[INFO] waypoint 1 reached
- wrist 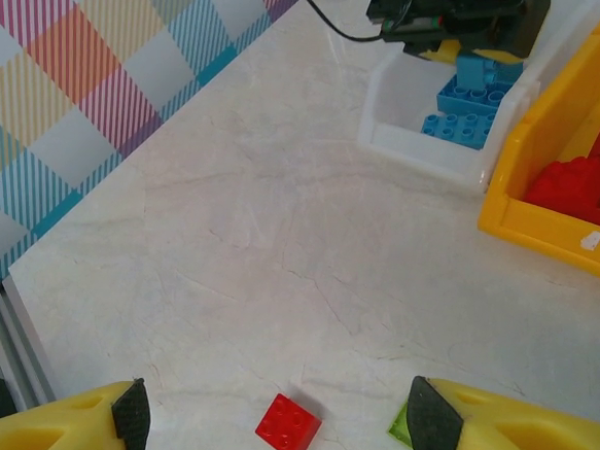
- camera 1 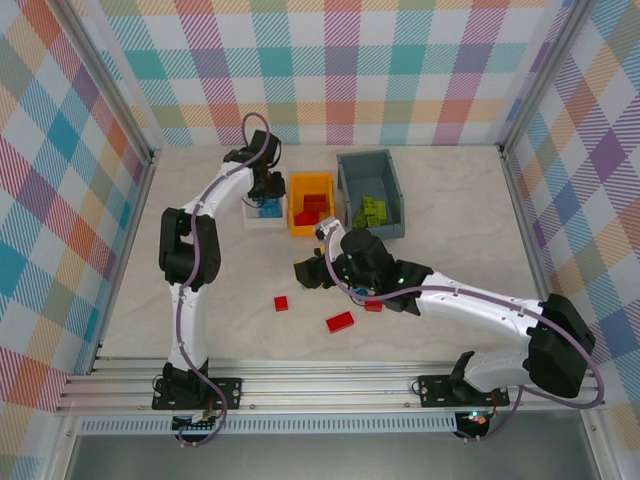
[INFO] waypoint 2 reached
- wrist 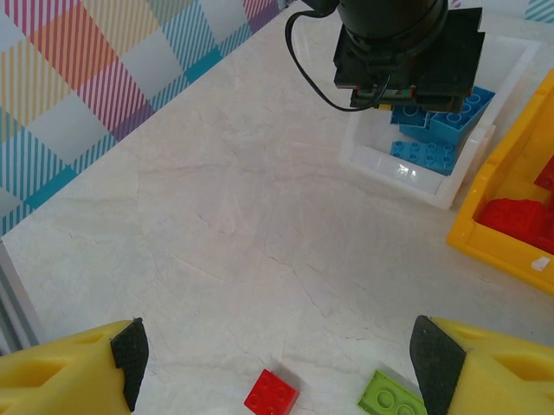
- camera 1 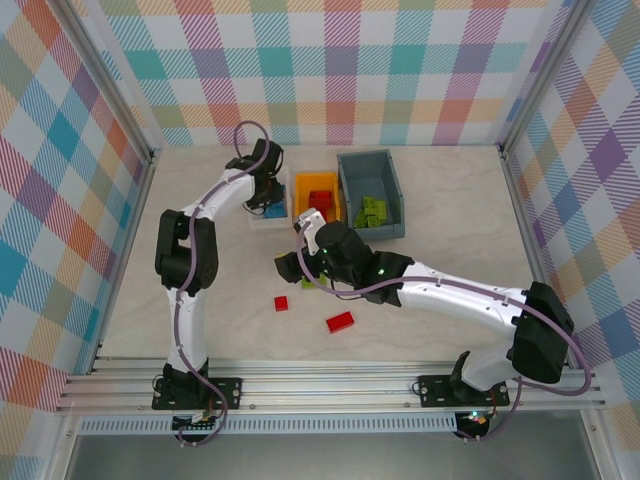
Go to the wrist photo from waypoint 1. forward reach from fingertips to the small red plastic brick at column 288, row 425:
12.3 cm
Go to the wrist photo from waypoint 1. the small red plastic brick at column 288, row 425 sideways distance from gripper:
1.0 cm right
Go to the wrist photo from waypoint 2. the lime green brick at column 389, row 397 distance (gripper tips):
21.5 cm
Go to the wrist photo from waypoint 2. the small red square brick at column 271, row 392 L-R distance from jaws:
0.3 cm left
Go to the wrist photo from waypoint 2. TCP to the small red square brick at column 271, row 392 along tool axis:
11.0 cm
